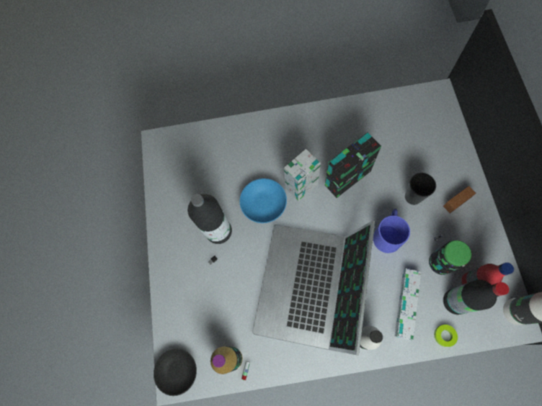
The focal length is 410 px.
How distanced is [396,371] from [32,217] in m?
1.895

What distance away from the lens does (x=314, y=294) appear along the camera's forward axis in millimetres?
1258

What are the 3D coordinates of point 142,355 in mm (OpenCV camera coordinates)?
(-574, 684, 1857)

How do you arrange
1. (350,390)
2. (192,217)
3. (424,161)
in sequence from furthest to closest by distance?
1. (350,390)
2. (424,161)
3. (192,217)

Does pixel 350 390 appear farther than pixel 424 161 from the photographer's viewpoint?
Yes

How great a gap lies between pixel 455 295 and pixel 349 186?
452mm

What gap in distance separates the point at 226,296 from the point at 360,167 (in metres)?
0.570

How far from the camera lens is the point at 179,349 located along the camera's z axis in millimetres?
1214

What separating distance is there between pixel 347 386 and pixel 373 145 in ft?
3.598

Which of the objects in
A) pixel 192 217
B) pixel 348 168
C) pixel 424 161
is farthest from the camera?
pixel 424 161

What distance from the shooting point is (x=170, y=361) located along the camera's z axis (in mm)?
1230

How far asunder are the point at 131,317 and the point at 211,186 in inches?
34.99

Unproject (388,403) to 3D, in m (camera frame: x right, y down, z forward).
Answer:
(0.492, 0.838, 1.731)

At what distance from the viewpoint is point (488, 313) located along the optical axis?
1.221m

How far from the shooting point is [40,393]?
1.833 m

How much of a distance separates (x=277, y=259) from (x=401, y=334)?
1.386ft

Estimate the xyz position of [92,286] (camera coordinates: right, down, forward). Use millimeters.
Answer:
(-847, 395, 1975)

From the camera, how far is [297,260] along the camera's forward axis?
1.297 m

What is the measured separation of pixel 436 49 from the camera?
2288mm

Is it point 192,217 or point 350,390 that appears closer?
point 192,217

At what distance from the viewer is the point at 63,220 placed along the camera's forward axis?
6.872 feet

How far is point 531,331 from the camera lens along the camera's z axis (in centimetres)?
119.8
